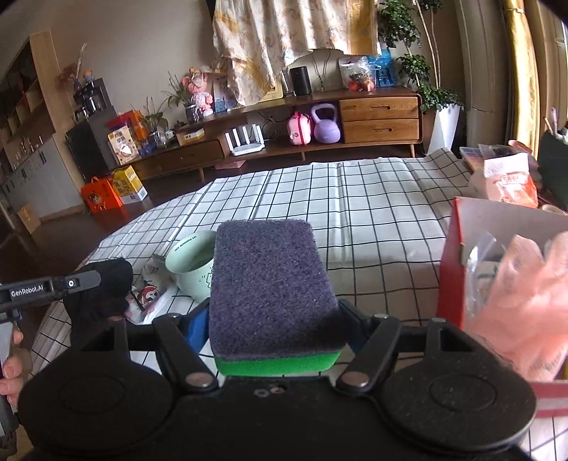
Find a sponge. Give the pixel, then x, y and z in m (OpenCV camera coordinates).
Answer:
[269,283], at (-0.005, 0.020, 0.125)

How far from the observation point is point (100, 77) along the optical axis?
1718mm

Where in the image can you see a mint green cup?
[191,266]

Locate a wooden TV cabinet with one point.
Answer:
[376, 117]

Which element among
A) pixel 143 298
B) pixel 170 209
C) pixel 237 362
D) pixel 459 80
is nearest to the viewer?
pixel 237 362

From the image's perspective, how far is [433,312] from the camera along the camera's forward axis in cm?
26.2

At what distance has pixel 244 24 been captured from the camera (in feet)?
4.300

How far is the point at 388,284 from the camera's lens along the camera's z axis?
310 mm

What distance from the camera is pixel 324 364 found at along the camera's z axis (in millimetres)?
110

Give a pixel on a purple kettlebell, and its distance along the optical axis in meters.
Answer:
[325, 124], 1.516 meters

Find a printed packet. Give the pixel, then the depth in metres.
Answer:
(149, 294), 0.369 metres

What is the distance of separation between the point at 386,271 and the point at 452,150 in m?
1.688

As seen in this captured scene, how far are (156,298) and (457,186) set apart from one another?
574 mm

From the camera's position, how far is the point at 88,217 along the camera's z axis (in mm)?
2154

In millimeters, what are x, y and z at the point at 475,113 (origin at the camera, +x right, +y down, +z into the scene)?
(1240, -810, 1178)

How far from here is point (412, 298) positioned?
28.5 centimetres

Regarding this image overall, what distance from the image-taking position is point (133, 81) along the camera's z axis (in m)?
1.758

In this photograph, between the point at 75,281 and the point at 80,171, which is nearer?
the point at 75,281

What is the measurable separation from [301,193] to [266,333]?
1.487 ft

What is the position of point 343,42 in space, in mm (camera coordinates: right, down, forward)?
(401, -1251, 1277)

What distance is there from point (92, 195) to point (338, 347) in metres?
2.720

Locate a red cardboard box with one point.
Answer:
(453, 255)

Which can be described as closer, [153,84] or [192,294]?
[192,294]
